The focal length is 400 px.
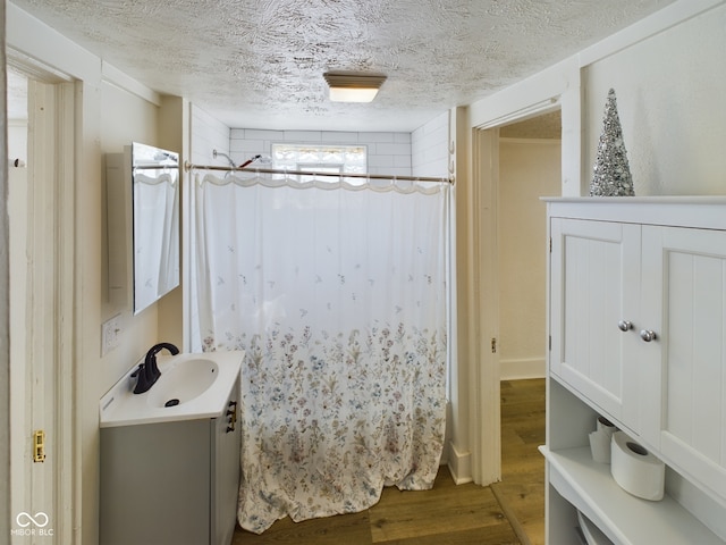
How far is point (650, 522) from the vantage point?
42.6 inches

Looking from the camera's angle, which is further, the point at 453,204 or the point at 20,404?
the point at 453,204

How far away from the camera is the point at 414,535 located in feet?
6.59

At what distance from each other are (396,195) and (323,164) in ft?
4.02

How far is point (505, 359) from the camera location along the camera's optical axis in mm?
3957

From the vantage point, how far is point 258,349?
7.20 ft

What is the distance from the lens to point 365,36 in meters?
1.33

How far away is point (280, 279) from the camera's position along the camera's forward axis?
2.20m

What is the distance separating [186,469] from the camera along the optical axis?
1529 mm

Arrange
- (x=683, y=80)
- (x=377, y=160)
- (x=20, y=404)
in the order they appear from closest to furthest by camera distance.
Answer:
1. (x=683, y=80)
2. (x=20, y=404)
3. (x=377, y=160)

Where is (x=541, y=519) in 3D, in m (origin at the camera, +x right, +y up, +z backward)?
(0.94, -1.30, -2.10)

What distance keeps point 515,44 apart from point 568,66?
0.28m

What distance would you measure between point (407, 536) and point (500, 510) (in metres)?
0.55

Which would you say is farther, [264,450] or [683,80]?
[264,450]

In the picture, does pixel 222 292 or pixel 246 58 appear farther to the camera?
pixel 222 292

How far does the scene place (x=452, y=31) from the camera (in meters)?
1.30

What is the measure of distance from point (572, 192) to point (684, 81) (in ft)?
1.64

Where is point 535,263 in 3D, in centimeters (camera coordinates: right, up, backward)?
(168, 8, -388)

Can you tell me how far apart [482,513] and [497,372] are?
75 cm

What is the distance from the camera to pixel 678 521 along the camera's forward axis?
1088mm

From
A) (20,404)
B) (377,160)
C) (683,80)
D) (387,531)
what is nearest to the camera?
(683,80)

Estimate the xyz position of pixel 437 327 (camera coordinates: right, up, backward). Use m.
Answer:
(0.45, -0.33, -2.42)

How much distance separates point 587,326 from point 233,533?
1.94m
